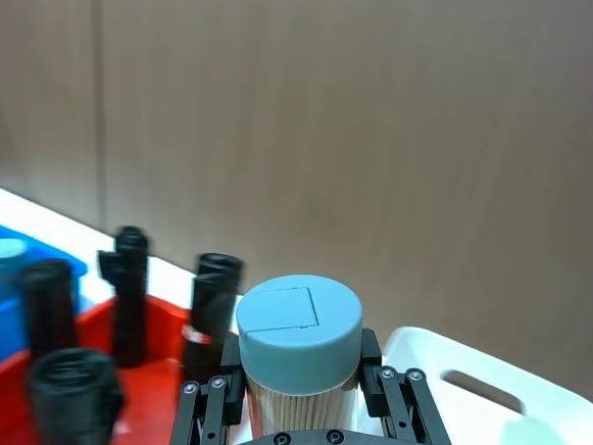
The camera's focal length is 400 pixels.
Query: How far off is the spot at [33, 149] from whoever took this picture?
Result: About 27.7 inches.
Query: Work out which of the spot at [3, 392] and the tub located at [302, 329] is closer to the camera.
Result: The tub located at [302, 329].
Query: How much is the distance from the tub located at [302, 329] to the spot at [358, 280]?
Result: About 16.0 inches.
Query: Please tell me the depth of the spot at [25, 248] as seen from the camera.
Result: About 18.8 inches.
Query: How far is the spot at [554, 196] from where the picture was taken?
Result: About 15.3 inches.
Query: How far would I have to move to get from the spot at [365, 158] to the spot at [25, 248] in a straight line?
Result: About 16.6 inches.
